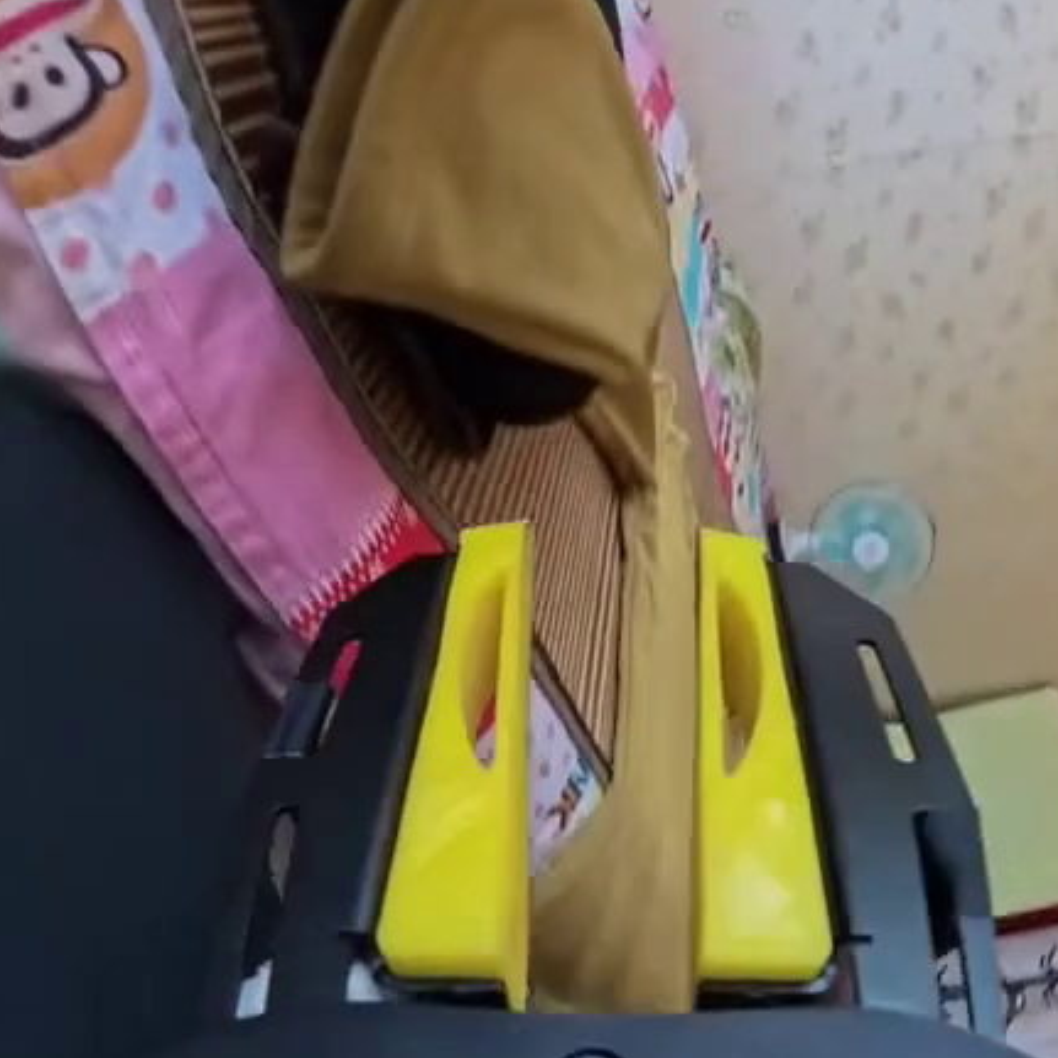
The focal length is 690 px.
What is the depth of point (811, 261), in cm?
192.8
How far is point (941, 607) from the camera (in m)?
2.644
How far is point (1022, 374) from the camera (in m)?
2.025
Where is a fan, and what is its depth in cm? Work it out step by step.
Pixel: (872, 536)
Endpoints: (817, 509), (930, 564)
Apparent size = sqrt((930 - 817)^2 + (564 - 509)^2) = 126 px
Real size: about 40.8 cm
Distance = focal length * real size / apparent size = 690 * 40.8 / 126 = 223.4 cm
